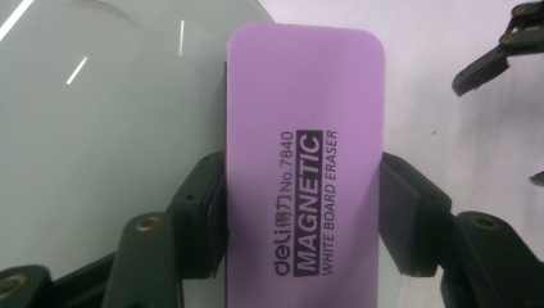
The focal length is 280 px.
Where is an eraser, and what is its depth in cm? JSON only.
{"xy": [306, 128], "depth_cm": 8.6}
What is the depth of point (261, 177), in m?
0.084
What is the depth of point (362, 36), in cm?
8.7
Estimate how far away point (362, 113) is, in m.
0.088
